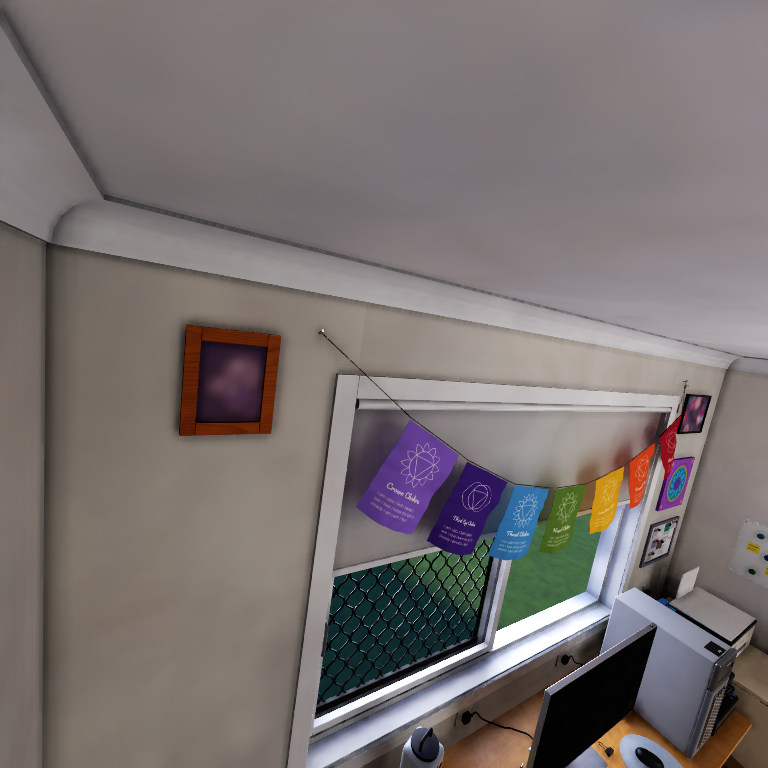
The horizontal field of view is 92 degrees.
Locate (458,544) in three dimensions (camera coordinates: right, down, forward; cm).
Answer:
(23.1, 49.9, 114.9)

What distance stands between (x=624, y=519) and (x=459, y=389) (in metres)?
1.65

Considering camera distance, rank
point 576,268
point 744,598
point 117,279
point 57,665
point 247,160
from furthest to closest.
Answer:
point 744,598
point 57,665
point 117,279
point 576,268
point 247,160

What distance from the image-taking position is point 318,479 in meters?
0.95

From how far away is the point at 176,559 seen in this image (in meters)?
0.81

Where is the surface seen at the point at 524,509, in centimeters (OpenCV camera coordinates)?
(49.4, 44.2, 130.1)

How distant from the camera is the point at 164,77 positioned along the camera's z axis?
23.7cm

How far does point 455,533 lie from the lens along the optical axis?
3.712 feet

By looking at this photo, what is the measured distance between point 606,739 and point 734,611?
1158mm

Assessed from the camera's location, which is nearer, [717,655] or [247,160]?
[247,160]

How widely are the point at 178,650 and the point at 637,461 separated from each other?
1851mm

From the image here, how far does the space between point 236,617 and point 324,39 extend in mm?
1098

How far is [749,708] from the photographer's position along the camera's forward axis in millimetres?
1756

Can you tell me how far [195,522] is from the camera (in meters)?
0.82

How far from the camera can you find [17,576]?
0.55 meters

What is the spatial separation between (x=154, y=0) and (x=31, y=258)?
1.786 ft

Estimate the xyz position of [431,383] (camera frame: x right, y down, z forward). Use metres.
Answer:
(0.136, -0.001, 1.059)

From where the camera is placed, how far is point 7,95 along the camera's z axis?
0.880 ft

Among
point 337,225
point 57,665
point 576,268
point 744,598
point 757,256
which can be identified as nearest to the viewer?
point 757,256

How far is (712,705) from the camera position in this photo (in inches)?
58.88

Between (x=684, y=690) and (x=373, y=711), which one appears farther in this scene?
(x=684, y=690)

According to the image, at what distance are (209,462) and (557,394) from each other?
46.63 inches

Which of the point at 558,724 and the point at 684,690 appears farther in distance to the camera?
the point at 684,690
